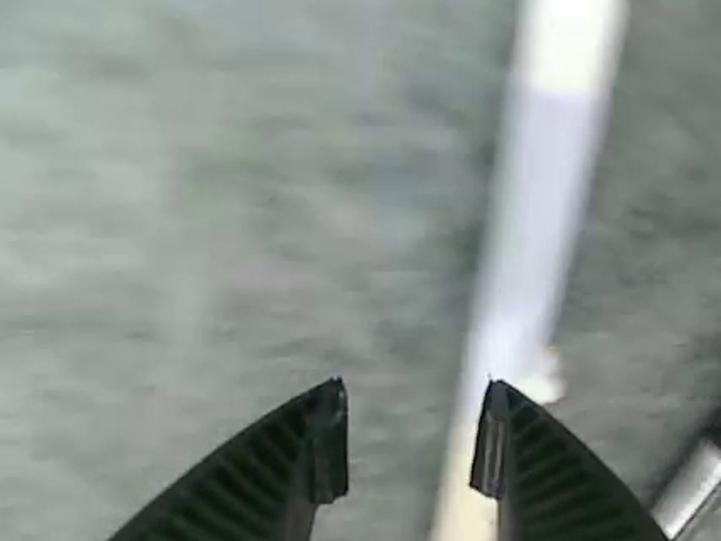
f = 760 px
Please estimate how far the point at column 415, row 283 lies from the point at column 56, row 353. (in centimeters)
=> 8.0 centimeters.
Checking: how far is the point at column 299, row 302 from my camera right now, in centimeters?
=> 14.9 centimeters.
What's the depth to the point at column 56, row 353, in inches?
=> 6.6 inches.
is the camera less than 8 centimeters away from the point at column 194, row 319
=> No.
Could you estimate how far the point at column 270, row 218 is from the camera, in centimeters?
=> 14.0 centimeters.
